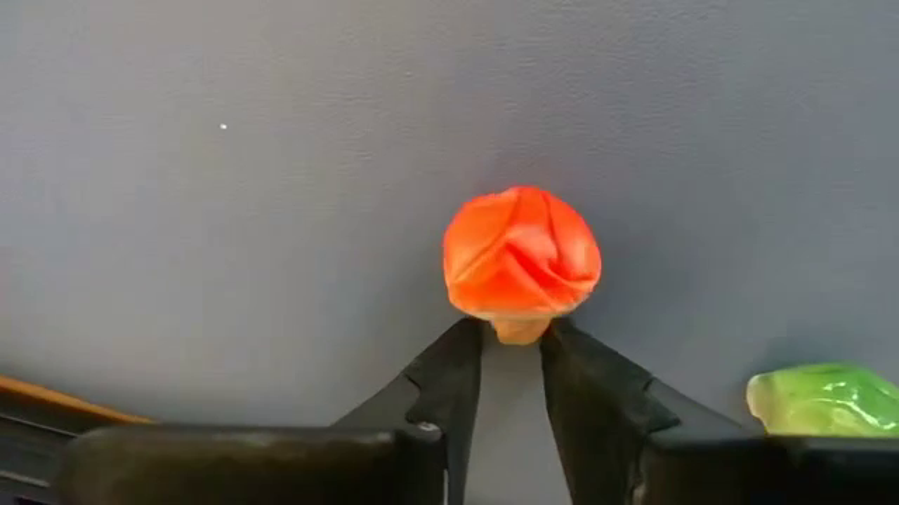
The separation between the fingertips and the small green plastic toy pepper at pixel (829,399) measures 0.072 m.
